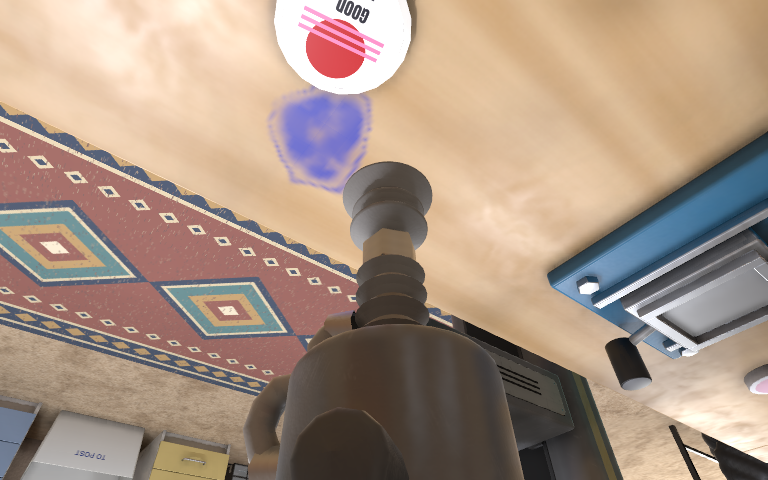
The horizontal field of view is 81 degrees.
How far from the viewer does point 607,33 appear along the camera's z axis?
0.684ft

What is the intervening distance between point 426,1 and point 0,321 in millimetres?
2198

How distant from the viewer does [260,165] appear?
257mm

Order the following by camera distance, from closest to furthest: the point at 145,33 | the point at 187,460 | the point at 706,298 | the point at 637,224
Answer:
the point at 145,33 → the point at 637,224 → the point at 706,298 → the point at 187,460

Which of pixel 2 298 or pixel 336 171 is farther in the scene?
pixel 2 298

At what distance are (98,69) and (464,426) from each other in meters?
0.239

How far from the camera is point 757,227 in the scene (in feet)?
0.928

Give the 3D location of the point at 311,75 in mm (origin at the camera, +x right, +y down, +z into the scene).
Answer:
(-35, -78, 213)

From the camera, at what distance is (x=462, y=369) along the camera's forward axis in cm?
6.9

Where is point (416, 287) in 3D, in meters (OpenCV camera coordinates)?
(0.007, 0.010, 0.096)

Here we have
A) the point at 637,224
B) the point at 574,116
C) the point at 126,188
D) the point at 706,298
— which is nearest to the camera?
the point at 574,116

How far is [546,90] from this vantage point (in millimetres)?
228

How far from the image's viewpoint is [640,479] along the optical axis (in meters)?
3.381

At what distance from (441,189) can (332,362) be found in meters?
0.213

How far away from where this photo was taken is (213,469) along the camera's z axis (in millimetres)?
2534

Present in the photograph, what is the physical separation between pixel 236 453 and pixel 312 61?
3.086 meters

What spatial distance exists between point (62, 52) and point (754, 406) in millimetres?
706

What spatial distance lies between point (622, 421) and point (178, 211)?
2617 mm

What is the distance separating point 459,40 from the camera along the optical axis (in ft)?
0.686

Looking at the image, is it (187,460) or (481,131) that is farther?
(187,460)

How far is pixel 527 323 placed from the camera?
379mm

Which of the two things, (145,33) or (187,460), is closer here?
(145,33)

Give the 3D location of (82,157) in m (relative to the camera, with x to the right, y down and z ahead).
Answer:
(-0.818, -0.224, 1.211)
